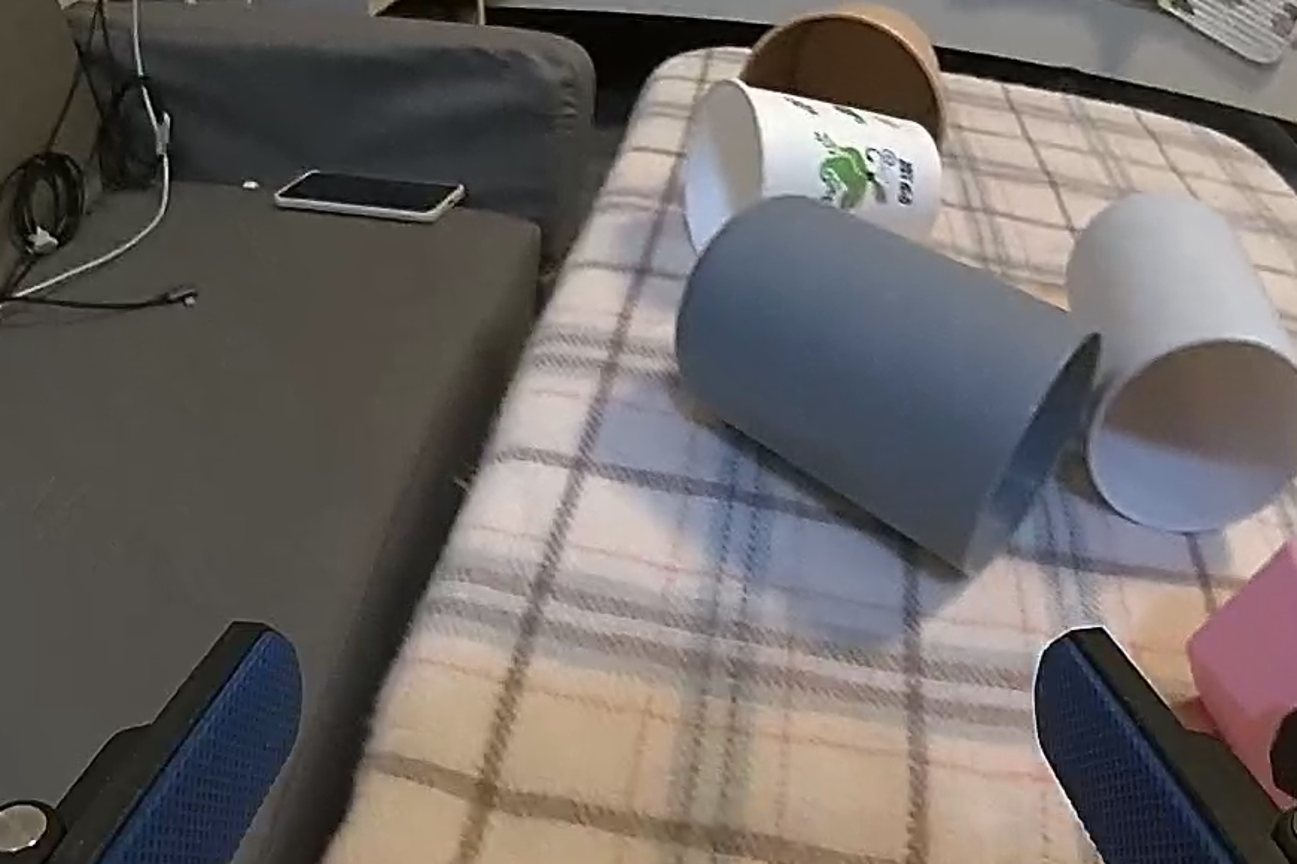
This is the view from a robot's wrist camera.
Tearing strips off a print of this image starting at its top, which of the white cup at x=760, y=146 or the grey cup at x=901, y=374 is torn away first?
[A] the grey cup
[B] the white cup
Answer: B
If I add a logo on one half, which half makes it overlap the grey cup at x=901, y=374, left or right?
[A] right
[B] left
Answer: A
